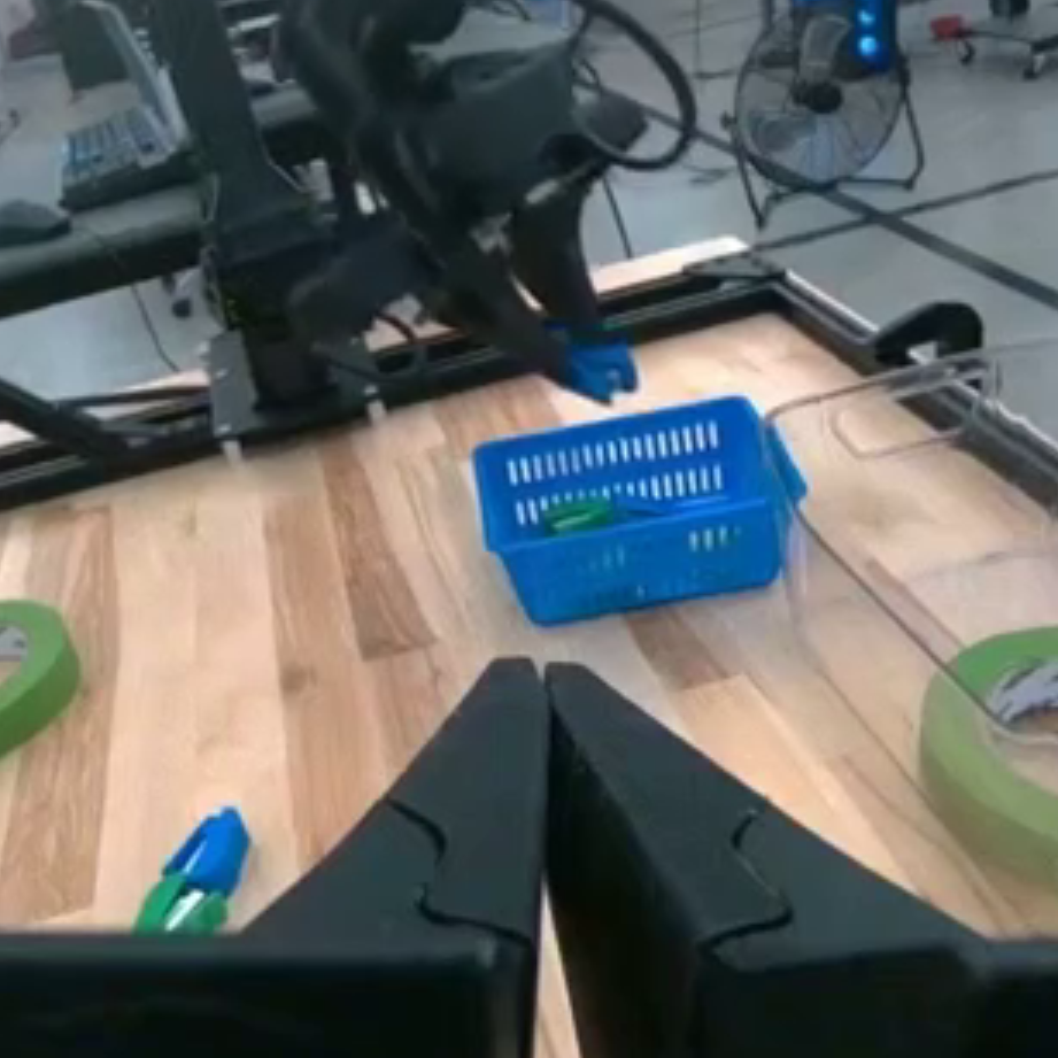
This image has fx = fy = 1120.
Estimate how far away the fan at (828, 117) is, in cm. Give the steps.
Physical span ≈ 52.5 cm
Edges: (756, 44), (870, 159)
Span in the image = √((870 − 756)² + (159 − 44)²) = 162 px
Depth = focal length × physical span / span in the image = 1120 × 52.5 / 162 = 363.0 cm
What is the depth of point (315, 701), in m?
0.546
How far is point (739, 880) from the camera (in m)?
0.063
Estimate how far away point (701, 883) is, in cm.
6.2
